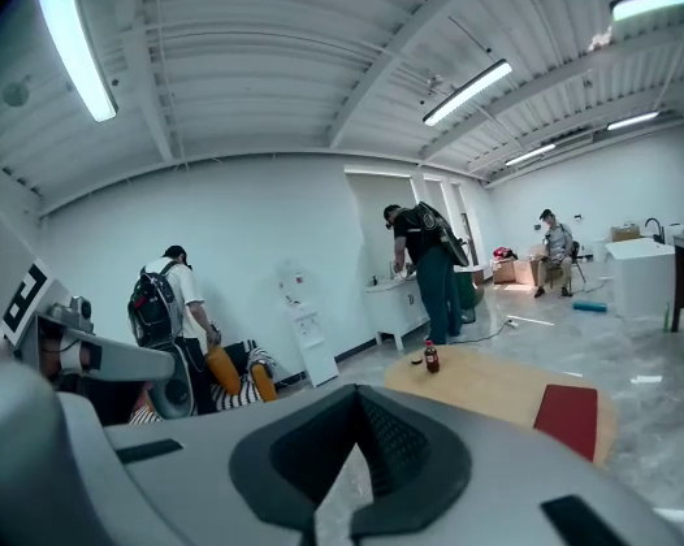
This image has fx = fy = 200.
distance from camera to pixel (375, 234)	117 inches
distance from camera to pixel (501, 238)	184 inches
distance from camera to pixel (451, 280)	78 inches
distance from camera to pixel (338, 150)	102 inches
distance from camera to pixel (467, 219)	175 inches
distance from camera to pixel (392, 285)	86 inches
